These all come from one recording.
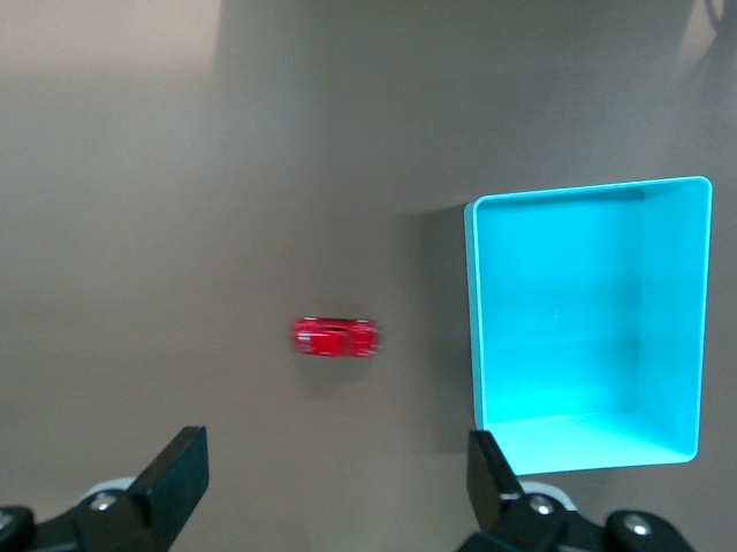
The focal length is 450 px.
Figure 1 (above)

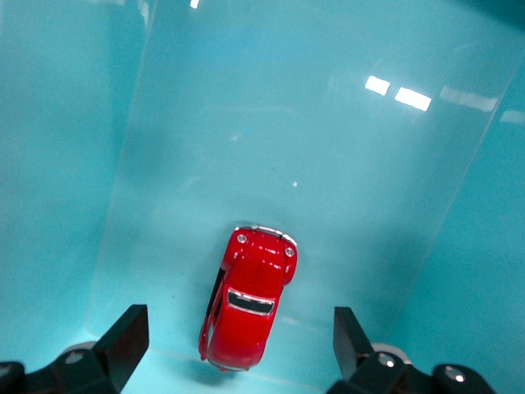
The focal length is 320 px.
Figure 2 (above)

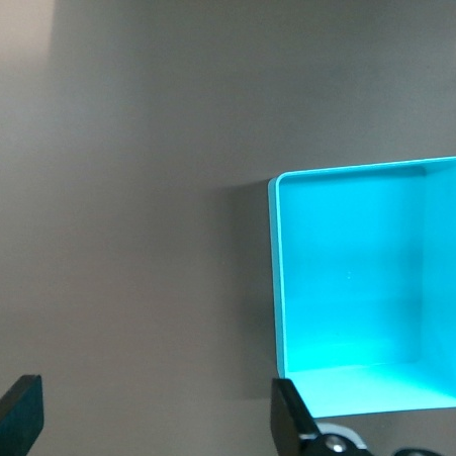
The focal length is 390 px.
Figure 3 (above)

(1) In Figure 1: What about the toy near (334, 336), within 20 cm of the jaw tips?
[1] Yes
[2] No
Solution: 2
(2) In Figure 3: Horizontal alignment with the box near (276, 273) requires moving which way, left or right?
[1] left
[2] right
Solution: 2
